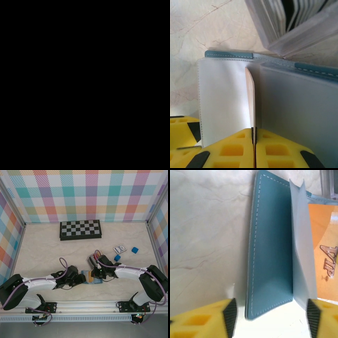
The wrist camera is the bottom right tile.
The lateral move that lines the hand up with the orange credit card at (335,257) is 58 mm right.
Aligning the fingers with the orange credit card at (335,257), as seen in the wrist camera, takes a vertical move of 16 mm up.
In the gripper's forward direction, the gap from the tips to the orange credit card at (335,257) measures 41 mm.
